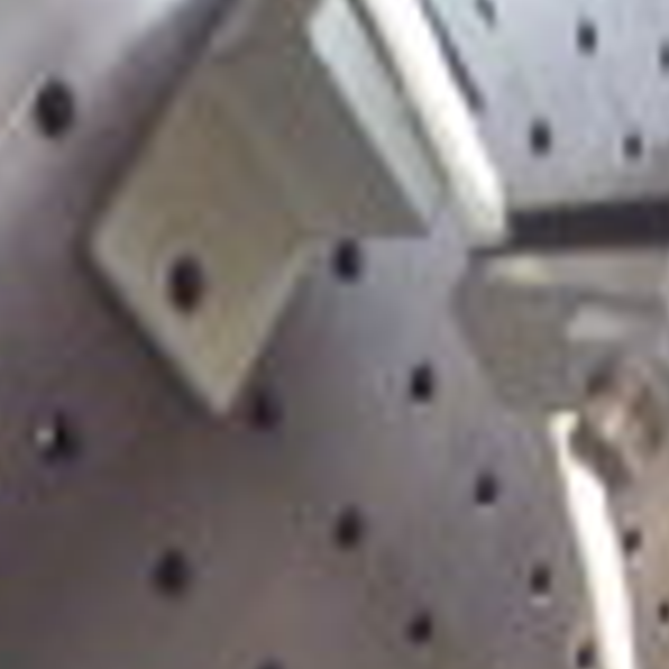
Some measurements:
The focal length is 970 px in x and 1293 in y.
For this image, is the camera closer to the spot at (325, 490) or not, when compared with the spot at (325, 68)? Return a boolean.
False
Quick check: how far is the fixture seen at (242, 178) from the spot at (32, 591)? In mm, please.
56
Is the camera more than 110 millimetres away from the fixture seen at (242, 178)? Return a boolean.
True
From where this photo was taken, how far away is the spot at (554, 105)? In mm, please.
199
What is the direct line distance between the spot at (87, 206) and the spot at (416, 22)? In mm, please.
50
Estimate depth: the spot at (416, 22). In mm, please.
127
